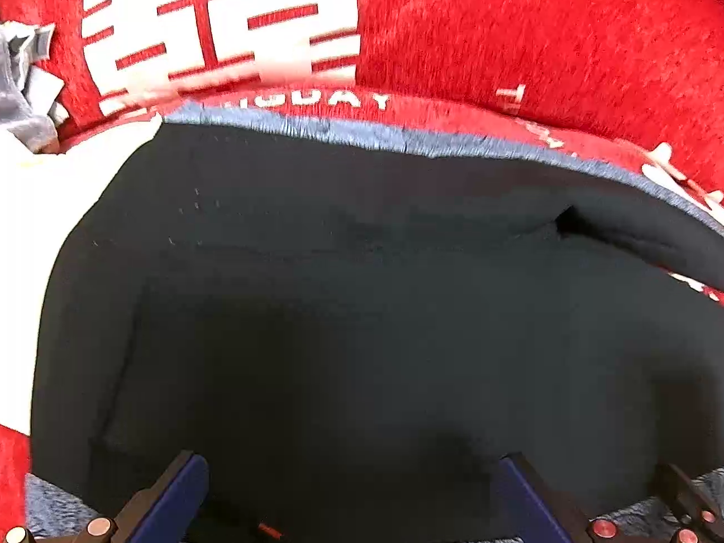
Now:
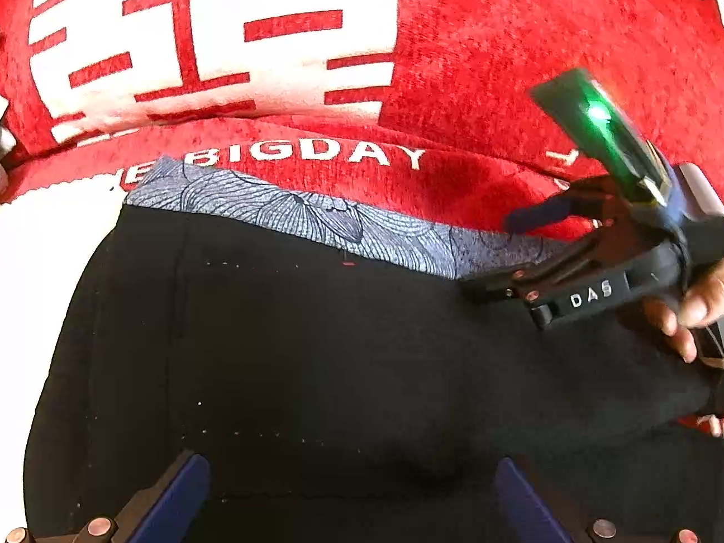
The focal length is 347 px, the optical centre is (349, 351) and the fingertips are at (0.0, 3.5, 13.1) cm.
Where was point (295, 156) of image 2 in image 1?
[287, 102]
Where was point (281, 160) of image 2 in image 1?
[276, 105]
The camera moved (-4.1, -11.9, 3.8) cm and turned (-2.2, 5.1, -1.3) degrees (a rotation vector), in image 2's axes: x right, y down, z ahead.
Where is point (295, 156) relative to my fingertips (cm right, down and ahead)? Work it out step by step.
Same point in image 1: (287, 102)
Lens distortion: too large to triangulate
Depth ~ 22.9 cm
Right of the camera ~ -4.1 cm
Down from the camera ~ -14.7 cm
From the fingertips = (right, down, depth) - fingertips = (-4.1, -14.7, 22.9) - (0.0, 3.5, 13.1) = (-4.1, -18.2, 9.8) cm
Between the fingers? no
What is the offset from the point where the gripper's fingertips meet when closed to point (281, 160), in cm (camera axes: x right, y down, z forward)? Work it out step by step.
Same point in image 1: (276, 105)
Lens distortion: too large to triangulate
Depth ~ 22.7 cm
Right of the camera ~ -5.1 cm
Down from the camera ~ -14.3 cm
From the fingertips = (right, down, depth) - fingertips = (-5.1, -14.3, 22.7) - (0.0, 3.5, 13.1) = (-5.1, -17.8, 9.6) cm
Between the fingers? no
